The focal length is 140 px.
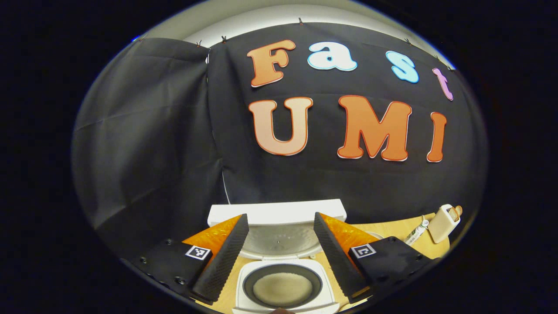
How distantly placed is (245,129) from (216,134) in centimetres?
20.9

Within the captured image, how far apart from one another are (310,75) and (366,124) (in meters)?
0.367

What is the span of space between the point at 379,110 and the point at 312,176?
48.4cm

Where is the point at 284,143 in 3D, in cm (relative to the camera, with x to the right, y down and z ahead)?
(3.0, -8.8, 69.4)

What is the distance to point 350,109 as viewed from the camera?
0.510m

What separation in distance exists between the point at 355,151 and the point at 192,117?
34.70 inches

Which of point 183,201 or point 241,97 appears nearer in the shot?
point 183,201

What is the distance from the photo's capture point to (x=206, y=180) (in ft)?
2.560

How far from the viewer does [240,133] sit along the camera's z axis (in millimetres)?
823

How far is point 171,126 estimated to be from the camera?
0.535 meters

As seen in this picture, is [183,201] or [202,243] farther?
[183,201]

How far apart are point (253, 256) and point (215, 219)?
225mm

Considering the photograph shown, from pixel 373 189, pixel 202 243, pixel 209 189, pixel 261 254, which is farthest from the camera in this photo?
pixel 209 189

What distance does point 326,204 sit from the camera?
0.211 m

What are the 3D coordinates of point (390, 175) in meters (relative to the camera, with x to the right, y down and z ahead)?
(0.527, 0.090, 0.498)

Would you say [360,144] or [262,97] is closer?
[360,144]

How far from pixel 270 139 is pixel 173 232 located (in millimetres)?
815

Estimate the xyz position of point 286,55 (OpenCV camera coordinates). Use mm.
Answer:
(39, -628, 554)

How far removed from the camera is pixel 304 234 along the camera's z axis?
233mm

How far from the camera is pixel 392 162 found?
19.05 inches

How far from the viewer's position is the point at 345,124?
0.543m

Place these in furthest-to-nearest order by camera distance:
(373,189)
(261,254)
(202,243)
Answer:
(373,189) → (261,254) → (202,243)

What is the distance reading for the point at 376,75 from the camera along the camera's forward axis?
1.343 ft
